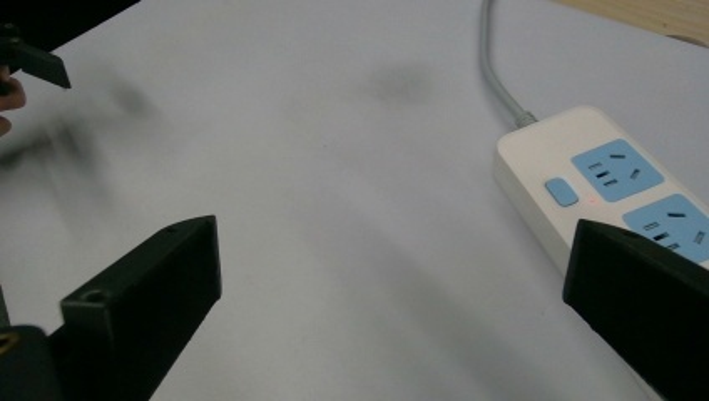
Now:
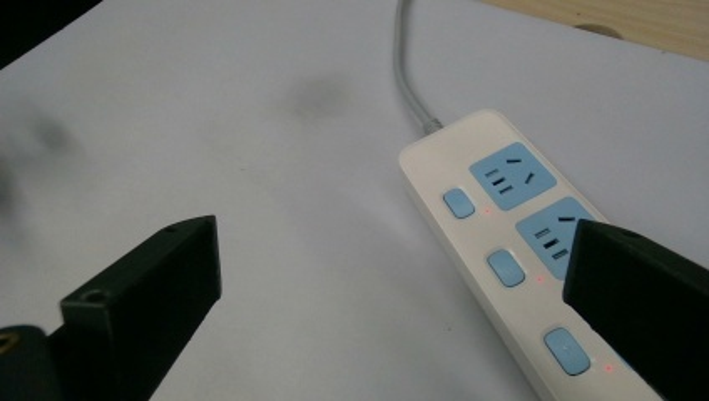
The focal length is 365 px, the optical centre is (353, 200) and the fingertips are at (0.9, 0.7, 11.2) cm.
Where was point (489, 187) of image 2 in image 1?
[592, 179]
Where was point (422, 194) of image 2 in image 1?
[523, 181]
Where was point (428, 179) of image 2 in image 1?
[529, 167]
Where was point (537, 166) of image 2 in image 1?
[642, 162]
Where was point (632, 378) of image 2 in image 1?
out of view
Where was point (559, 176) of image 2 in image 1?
[666, 173]
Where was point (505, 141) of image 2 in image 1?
[608, 137]
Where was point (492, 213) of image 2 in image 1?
[597, 203]
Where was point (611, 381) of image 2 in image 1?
out of view
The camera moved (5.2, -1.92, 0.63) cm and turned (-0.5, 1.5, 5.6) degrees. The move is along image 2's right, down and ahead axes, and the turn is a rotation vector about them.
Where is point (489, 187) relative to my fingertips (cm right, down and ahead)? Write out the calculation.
Match in image 1: (592, 179)
Lens distortion: small
With the camera's turn undone = (592, 179) rotated by (0.5, -1.5, -5.6) degrees = (576, 154)
Parallax in x = 576 - 489 = 87 px
Pixels from centre = 576 - 353 = 223 px
Depth = (focal length * move right - pixels from centre * move ahead) / parallax = (365 * 5.2 - 223 * 0.63) / 87 = (1898 - 140.49) / 87 = 1757.51 / 87 = 20.2 cm
Right of the camera = (x - centre x) * depth / focal length = (489 - 353) * 20.2 / 365 = 7.5 cm
Down from the camera = (y - centre y) * depth / focal length = (187 - 200) * 20.2 / 365 = -0.7 cm
From the fingertips = (right, down, depth) - fingertips = (7.5, -0.7, 20.2) - (0.9, 0.7, 11.2) = (6.6, -1.4, 9.0) cm
If I closed now, would that point be between the fingertips? no
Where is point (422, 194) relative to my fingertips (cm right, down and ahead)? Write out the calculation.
Match in image 1: (523, 181)
Lens distortion: small
With the camera's turn undone = (523, 181) rotated by (0.5, -1.5, -5.6) degrees = (509, 162)
Parallax in x = 509 - 422 = 87 px
Pixels from centre = 509 - 353 = 156 px
Depth = (focal length * move right - pixels from centre * move ahead) / parallax = (365 * 5.2 - 156 * 0.63) / 87 = (1898 - 98.28) / 87 = 1799.72 / 87 = 20.7 cm
Right of the camera = (x - centre x) * depth / focal length = (422 - 353) * 20.7 / 365 = 3.9 cm
Down from the camera = (y - centre y) * depth / focal length = (194 - 200) * 20.7 / 365 = -0.3 cm
From the fingertips = (right, down, depth) - fingertips = (3.9, -0.3, 20.7) - (0.9, 0.7, 11.2) = (3.0, -1.0, 9.5) cm
If I closed now, would that point be between the fingertips? no
